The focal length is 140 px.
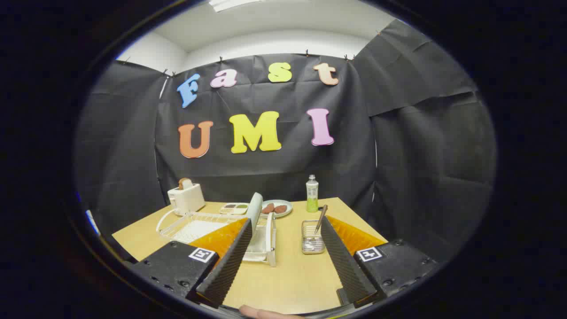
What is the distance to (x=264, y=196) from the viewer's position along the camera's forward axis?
920 millimetres

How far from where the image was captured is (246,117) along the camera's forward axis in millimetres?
911

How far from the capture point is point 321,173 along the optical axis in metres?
0.92

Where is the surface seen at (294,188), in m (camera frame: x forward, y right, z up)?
(0.922, 0.047, -0.195)

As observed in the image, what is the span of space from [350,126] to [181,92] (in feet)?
4.71

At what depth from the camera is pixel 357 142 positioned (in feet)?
2.93

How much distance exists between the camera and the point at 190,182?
70.3 cm

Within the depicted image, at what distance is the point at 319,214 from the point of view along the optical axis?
0.61 m

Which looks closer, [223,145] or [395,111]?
[395,111]

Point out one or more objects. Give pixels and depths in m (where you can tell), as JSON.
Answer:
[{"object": "white dish rack", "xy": [199, 226], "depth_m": 0.457}, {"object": "green bottle", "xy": [312, 193], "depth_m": 0.635}, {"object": "table", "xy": [288, 274]}, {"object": "small metal basket", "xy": [312, 243], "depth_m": 0.353}, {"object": "pale plate", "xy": [255, 207]}, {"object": "spoon", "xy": [322, 215]}]

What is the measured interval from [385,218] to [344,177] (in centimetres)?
45.1

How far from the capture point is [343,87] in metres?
0.87

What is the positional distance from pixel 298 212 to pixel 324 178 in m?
0.37

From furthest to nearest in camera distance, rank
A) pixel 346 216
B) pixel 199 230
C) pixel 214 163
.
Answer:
pixel 214 163 → pixel 346 216 → pixel 199 230

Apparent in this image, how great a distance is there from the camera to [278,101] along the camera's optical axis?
0.92 m

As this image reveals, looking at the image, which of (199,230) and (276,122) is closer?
(199,230)

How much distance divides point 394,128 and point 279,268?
0.93 meters

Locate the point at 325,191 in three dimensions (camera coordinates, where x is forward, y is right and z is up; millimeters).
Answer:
(918, 253, -221)
